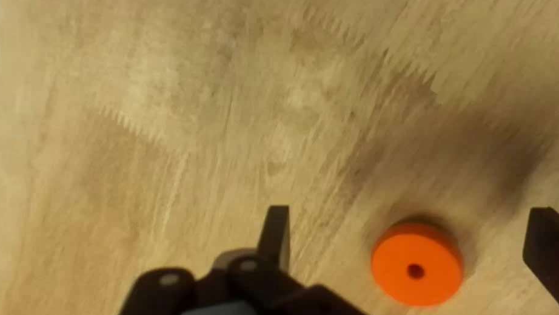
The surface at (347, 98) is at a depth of 16.9 centimetres.
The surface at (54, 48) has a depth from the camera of 20.5 centimetres.
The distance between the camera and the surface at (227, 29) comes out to 17.6 centimetres.
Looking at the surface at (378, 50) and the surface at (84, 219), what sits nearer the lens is the surface at (378, 50).
